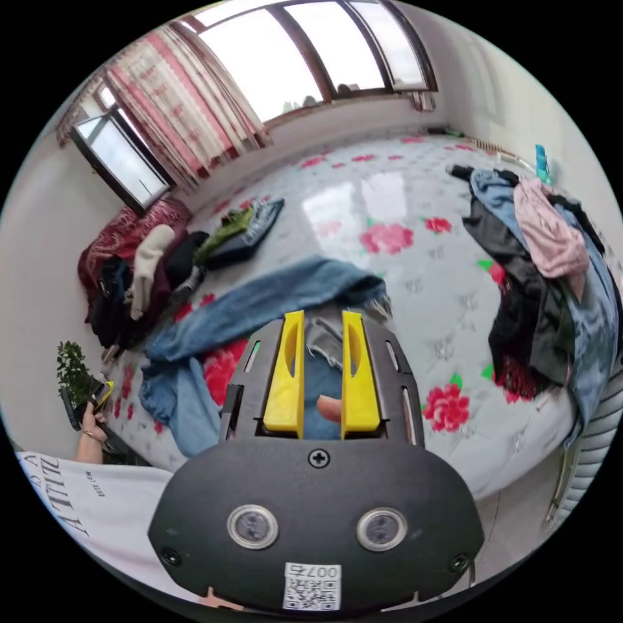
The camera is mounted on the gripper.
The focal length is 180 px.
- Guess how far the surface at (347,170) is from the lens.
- Roughly 72.5 centimetres
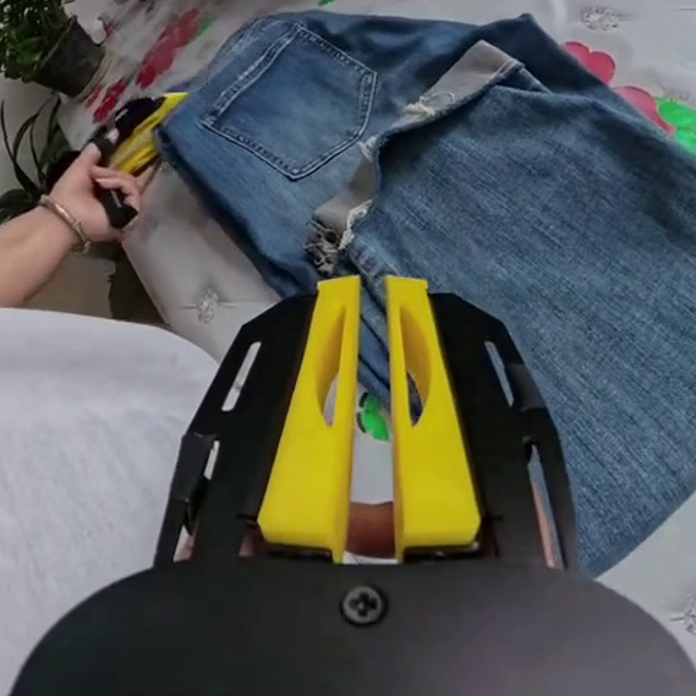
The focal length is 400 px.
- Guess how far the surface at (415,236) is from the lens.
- Roughly 28.7 centimetres
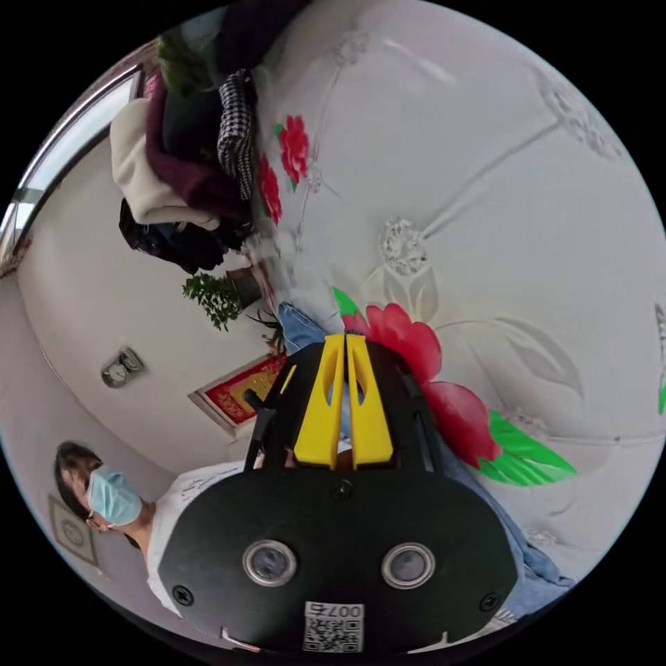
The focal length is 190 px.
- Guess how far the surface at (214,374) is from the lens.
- Roughly 170.8 centimetres
